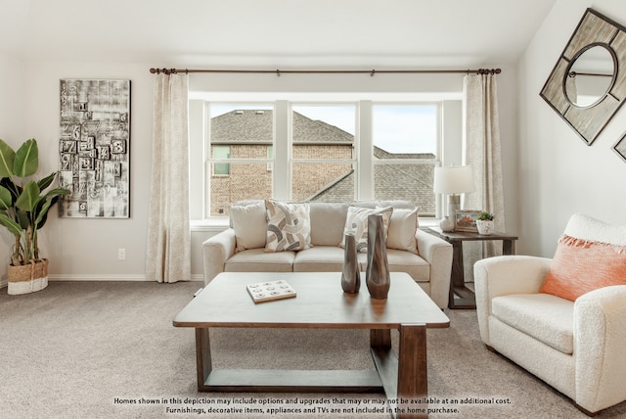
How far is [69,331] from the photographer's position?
2.28 metres

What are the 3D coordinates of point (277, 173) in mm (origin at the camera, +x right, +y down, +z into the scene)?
(-414, -414, 3754)

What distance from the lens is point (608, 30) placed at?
7.97 ft

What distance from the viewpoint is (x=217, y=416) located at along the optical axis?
4.75ft

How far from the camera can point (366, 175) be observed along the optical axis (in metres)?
3.79

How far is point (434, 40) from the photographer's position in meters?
3.25

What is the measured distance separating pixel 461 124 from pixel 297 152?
194 cm

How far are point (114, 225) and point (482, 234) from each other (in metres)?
3.73

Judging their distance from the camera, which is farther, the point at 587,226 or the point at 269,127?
the point at 269,127

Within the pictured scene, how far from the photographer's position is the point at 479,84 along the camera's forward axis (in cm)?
343

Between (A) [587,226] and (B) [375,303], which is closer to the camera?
(B) [375,303]

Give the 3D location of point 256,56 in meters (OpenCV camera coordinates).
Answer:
(-0.59, -1.61, 3.41)

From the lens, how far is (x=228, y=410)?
1480 millimetres

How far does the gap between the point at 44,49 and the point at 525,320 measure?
4785mm

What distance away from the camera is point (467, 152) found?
3.45m

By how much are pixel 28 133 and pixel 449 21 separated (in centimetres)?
447

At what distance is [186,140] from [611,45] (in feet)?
12.3

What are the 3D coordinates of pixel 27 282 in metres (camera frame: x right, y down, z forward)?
(-2.72, 0.70, 3.09)

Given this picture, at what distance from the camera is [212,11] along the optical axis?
9.81 ft

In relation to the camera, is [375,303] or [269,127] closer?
[375,303]

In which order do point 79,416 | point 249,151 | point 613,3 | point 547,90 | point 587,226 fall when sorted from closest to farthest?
point 79,416
point 587,226
point 613,3
point 547,90
point 249,151

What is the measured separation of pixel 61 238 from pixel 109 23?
2.27 meters

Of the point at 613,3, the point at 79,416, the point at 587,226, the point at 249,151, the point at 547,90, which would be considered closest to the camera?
the point at 79,416
